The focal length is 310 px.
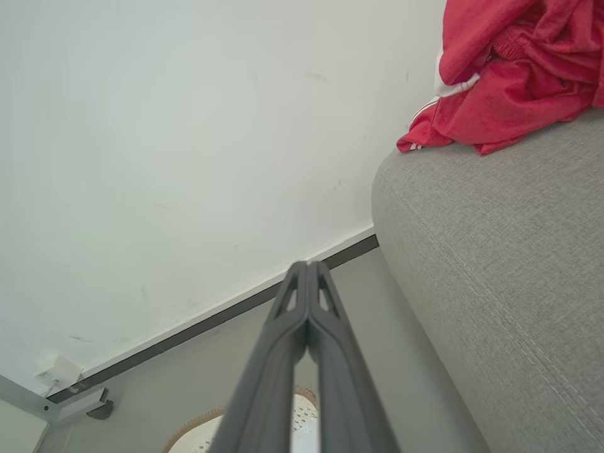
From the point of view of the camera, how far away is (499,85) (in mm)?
257

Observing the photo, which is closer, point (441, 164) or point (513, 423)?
point (513, 423)

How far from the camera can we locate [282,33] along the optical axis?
561 mm

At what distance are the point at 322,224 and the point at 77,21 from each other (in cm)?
58.6

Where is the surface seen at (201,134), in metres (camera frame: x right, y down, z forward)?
(-0.201, -0.181, 0.629)

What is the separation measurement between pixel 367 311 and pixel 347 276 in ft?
0.434

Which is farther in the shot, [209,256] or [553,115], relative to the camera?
[209,256]

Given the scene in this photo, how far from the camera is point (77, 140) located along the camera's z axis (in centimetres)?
61.0

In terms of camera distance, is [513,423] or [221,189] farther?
[221,189]

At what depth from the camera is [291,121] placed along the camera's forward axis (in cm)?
63.4

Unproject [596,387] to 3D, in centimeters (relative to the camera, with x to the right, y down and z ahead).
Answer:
(15.0, 8.2, 13.9)

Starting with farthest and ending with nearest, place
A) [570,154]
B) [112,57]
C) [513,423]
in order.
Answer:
[112,57] > [570,154] > [513,423]

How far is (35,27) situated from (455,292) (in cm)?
74.0

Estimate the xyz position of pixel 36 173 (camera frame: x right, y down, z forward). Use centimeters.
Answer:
(-54.0, -10.8, 63.0)

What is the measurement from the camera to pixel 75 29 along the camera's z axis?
1.729ft

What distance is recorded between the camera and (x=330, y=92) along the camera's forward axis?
24.20 inches

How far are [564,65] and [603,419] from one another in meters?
0.245

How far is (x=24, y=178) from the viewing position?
24.94 inches

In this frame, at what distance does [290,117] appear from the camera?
629mm

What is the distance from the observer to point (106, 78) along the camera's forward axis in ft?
1.861

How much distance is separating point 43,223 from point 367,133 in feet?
2.413

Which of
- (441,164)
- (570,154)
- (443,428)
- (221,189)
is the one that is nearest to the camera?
(570,154)

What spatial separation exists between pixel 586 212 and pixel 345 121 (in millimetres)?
506
